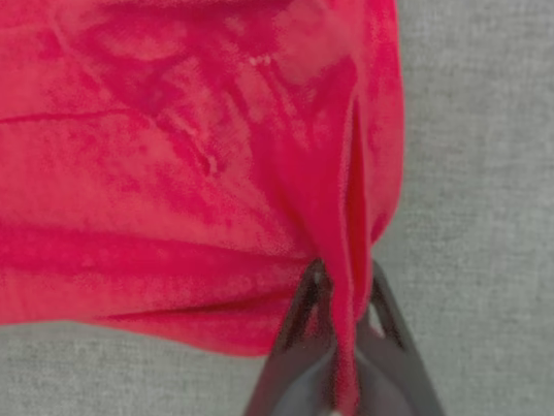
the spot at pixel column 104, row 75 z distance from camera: 127 mm
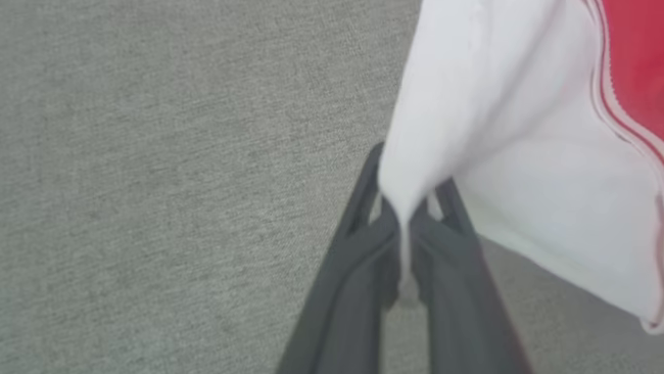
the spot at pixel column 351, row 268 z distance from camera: 76 mm
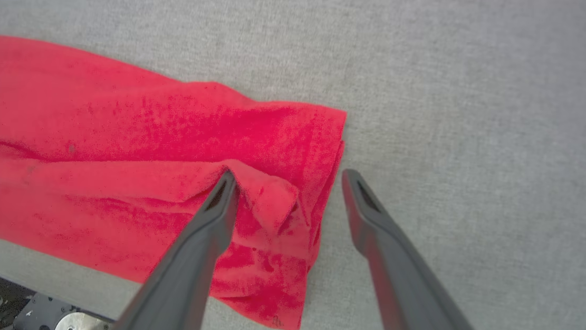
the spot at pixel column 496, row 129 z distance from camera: 153 mm
